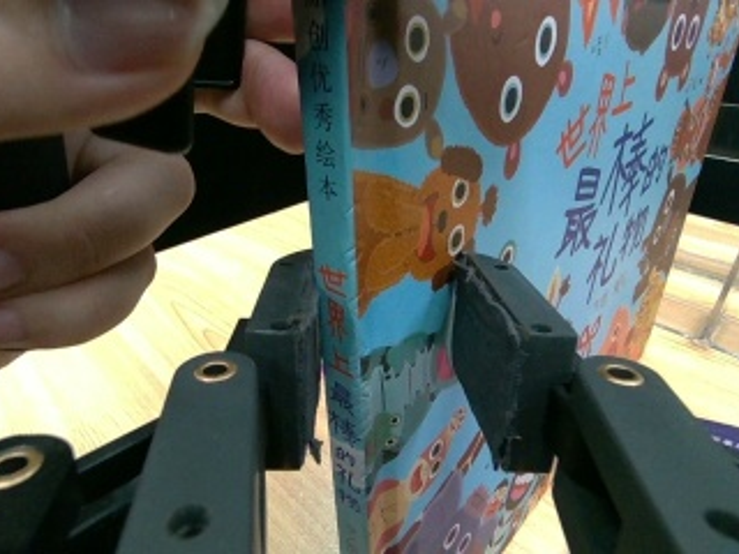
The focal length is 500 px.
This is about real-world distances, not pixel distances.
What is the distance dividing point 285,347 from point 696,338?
0.352 meters

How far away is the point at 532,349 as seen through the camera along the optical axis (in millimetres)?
75

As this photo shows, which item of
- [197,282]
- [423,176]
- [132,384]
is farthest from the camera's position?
[197,282]

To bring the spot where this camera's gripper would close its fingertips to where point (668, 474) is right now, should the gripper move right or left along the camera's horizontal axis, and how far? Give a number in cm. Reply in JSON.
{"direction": "right", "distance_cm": 2.9}

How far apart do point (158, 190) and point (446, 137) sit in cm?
6.6

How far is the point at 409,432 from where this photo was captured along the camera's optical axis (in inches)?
4.09

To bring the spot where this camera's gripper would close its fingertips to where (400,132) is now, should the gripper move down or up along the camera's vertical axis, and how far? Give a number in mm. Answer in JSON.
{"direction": "up", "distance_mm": 29}

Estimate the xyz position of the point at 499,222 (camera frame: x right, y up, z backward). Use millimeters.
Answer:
(29, 12, -113)

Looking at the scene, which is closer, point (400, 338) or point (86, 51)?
point (86, 51)

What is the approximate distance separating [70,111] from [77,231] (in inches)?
1.75

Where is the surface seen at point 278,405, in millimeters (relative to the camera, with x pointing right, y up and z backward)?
(-14, -19, -75)

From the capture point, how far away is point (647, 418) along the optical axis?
0.210 ft

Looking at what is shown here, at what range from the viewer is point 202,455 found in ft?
0.180

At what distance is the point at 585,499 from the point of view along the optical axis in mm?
70

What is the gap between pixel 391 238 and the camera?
83mm

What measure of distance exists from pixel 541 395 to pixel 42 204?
0.101 meters

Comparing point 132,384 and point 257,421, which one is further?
point 132,384

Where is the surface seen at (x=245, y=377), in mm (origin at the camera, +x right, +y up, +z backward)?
(-17, -14, -68)

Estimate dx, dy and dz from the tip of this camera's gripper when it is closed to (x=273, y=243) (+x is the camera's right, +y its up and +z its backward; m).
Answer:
(-0.093, 0.038, -0.351)

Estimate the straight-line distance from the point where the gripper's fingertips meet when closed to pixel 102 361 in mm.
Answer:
275

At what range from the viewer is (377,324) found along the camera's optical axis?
8.6 centimetres

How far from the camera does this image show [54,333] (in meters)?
0.102

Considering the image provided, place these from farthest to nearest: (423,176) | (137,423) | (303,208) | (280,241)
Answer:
(303,208) > (280,241) > (137,423) > (423,176)

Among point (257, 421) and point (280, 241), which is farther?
point (280, 241)

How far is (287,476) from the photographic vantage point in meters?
0.245

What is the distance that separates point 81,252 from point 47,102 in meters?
0.048

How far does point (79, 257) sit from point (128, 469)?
0.055 metres
